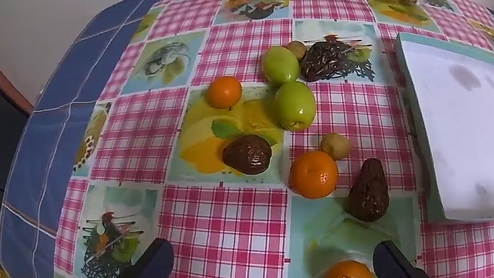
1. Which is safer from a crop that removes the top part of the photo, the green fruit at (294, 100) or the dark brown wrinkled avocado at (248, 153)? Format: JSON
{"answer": "the dark brown wrinkled avocado"}
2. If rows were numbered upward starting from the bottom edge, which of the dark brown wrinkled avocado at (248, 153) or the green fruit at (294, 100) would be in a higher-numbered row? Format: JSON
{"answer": "the green fruit"}
